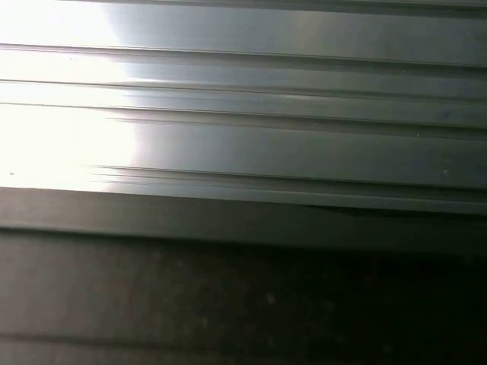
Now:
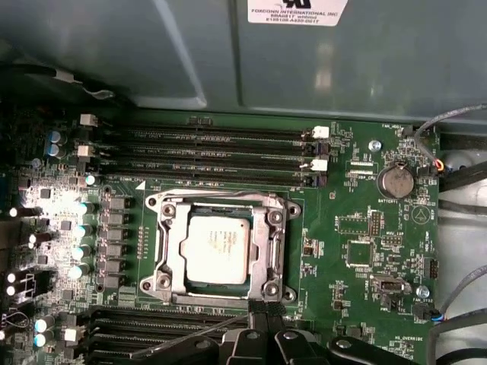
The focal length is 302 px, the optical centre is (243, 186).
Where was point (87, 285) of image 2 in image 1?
out of view
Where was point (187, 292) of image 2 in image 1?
out of view
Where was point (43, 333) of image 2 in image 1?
out of view
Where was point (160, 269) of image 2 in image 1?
out of view
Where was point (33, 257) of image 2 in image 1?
out of view
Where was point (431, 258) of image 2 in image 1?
out of view
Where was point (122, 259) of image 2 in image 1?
out of view
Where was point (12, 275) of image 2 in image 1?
out of view
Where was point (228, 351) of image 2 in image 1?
on the gripper
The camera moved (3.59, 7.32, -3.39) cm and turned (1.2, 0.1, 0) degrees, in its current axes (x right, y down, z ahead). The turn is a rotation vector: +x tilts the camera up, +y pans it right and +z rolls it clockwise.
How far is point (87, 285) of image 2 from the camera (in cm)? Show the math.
In image 1: out of view, so can't triangulate
Estimated depth ≈ 20.1 cm
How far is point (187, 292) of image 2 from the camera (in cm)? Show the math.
In image 1: out of view, so can't triangulate
Estimated depth ≈ 19.4 cm
